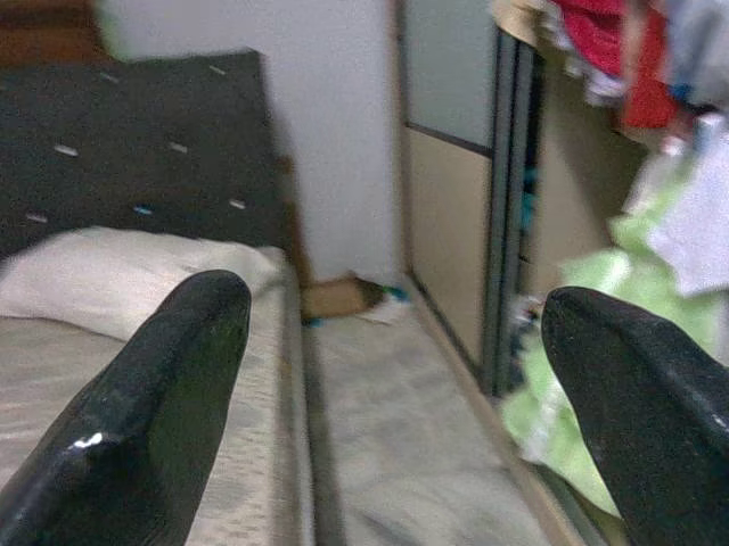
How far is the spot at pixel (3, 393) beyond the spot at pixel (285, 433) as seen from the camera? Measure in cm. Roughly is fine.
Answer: 13 cm
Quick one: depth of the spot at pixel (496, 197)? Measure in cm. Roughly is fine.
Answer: 104 cm
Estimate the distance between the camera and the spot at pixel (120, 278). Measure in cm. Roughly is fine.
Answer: 99 cm
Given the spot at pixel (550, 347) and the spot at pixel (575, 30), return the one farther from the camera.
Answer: The spot at pixel (575, 30)
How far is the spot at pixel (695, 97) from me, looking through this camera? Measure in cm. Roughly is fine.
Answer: 62 cm
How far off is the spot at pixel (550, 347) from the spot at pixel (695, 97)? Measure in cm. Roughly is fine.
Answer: 70 cm
